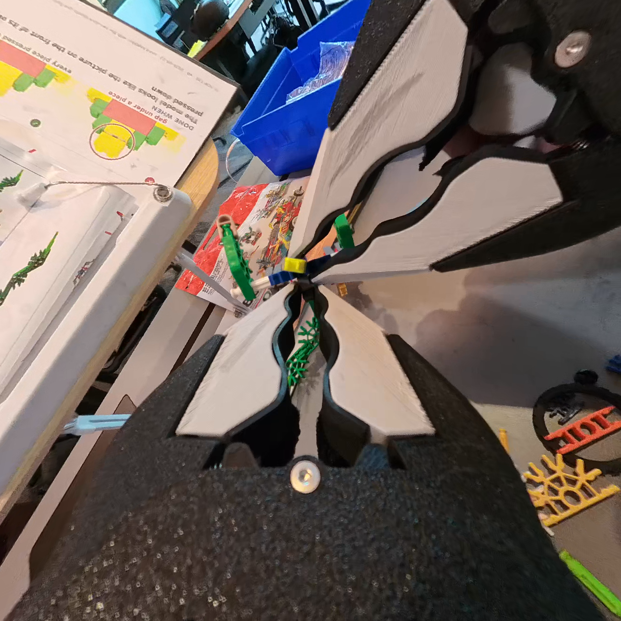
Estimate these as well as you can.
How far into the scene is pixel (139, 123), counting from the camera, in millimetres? Somewhere near 195 mm.
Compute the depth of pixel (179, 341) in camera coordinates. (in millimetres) The depth is 423 mm.
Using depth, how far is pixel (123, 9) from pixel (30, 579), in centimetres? Close to 666.4 cm.
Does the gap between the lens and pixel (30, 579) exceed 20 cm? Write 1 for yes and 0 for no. 1
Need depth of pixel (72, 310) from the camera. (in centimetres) Depth: 15.0 cm.
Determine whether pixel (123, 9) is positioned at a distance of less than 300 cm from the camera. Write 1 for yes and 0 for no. 0
